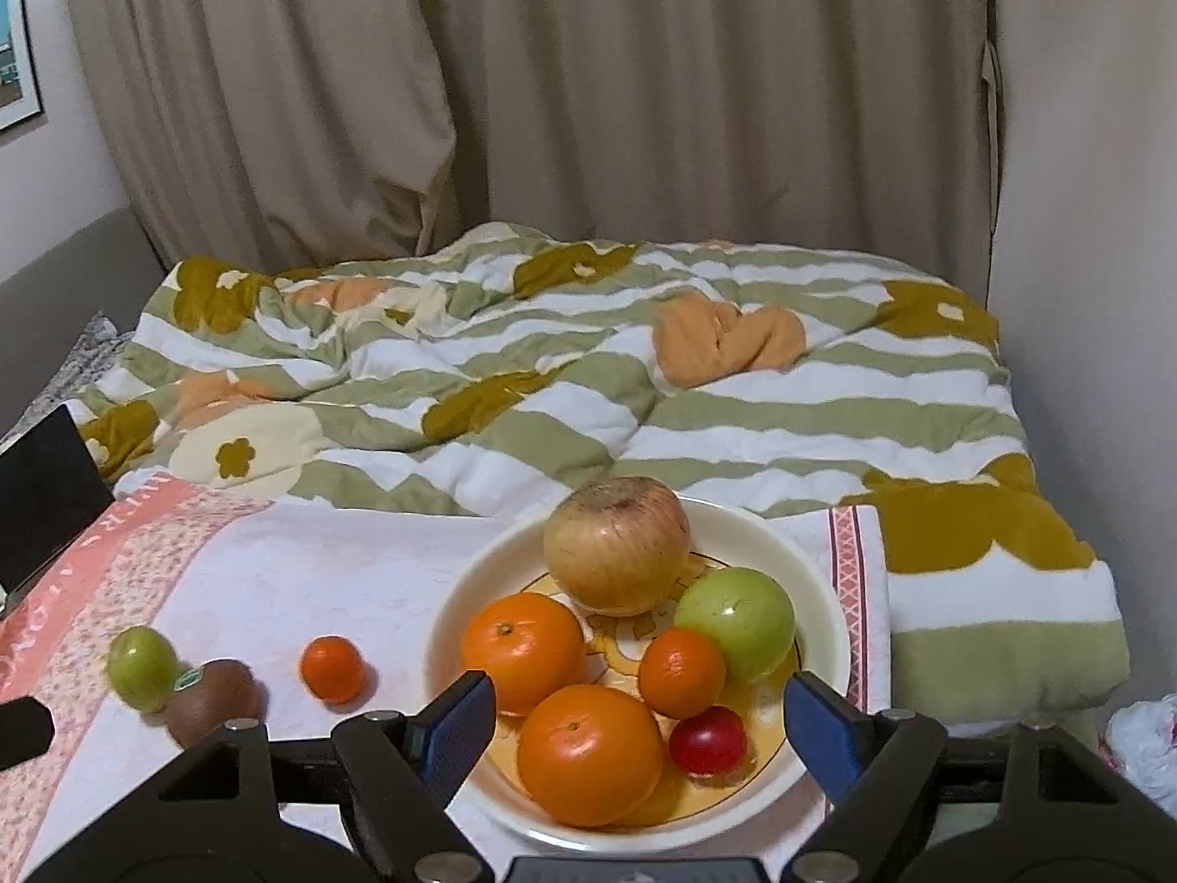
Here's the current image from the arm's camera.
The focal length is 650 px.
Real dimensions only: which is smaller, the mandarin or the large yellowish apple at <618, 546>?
The mandarin
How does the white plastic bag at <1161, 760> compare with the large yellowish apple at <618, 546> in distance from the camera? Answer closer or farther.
Farther
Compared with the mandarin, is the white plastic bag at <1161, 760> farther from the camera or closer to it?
Farther
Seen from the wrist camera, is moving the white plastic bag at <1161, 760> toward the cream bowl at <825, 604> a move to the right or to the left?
Left
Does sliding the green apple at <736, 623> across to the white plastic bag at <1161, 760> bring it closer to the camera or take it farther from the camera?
Farther
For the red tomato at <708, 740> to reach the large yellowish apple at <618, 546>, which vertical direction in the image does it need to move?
Up
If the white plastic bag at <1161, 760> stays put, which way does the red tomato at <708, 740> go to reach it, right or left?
Right
